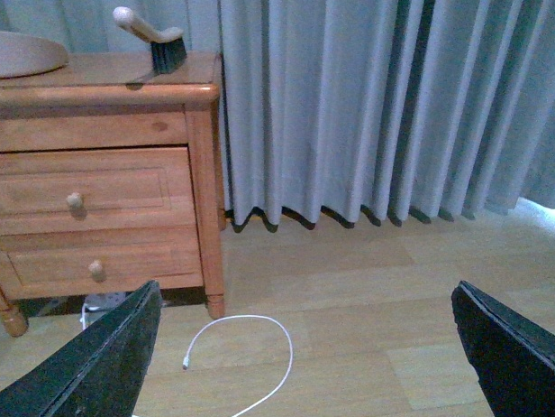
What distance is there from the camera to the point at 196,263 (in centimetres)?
68.5

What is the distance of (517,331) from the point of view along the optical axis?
0.08m

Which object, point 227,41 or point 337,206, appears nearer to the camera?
point 227,41

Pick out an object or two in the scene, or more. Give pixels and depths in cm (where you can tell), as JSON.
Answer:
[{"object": "white cable", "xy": [291, 350]}, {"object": "curtain", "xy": [392, 101], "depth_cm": 90.9}]

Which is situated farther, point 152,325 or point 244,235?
point 244,235

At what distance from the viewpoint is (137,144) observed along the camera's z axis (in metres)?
0.56

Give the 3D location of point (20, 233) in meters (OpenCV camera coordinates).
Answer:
(-0.442, 0.043, 0.607)

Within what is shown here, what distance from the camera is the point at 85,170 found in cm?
57.0

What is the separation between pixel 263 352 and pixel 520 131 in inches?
36.04

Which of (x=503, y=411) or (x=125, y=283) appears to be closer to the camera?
(x=503, y=411)

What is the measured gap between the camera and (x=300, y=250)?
3.544ft

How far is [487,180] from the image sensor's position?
1.06 meters

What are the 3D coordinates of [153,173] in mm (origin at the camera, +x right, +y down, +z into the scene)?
(-203, -57, 586)

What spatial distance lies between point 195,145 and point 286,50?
0.40 m

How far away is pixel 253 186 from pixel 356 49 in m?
0.43

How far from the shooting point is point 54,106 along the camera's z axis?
20.20 inches

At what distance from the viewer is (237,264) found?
3.370 feet

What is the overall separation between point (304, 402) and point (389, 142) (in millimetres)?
664
